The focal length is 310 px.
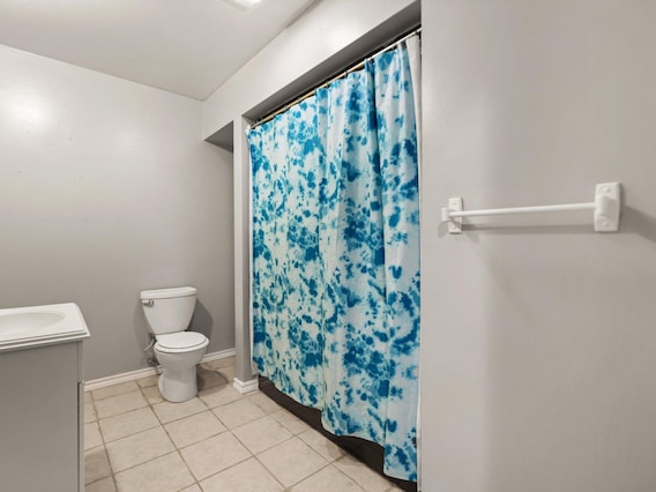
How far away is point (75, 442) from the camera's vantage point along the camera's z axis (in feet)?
3.62

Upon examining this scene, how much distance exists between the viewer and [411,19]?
131 cm

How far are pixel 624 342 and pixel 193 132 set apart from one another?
121 inches

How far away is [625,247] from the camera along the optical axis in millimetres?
809

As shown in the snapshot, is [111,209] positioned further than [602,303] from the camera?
Yes

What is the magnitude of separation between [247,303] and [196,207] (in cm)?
108

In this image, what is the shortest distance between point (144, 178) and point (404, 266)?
2308 mm

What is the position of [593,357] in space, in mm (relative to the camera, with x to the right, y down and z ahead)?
(709, 299, 855)

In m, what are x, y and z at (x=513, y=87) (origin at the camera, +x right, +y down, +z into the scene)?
(0.57, -0.49, 0.98)

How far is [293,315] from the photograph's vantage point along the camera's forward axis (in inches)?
77.1

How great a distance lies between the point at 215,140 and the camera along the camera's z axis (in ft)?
9.35

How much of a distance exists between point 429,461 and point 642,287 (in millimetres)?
918

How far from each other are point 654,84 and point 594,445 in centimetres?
92

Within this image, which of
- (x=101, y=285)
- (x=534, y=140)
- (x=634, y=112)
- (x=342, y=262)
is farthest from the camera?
(x=101, y=285)

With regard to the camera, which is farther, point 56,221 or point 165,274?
point 165,274

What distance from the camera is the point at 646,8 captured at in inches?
30.4

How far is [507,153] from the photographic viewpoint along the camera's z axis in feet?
3.26

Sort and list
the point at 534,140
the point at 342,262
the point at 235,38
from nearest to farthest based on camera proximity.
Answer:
the point at 534,140, the point at 342,262, the point at 235,38

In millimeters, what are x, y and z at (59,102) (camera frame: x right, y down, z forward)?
(-1958, -1047, 2170)

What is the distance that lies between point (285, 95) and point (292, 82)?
0.62 ft

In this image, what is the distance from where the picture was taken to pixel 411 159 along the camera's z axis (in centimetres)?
132

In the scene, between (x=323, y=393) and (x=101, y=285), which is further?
(x=101, y=285)

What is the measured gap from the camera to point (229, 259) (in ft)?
9.97
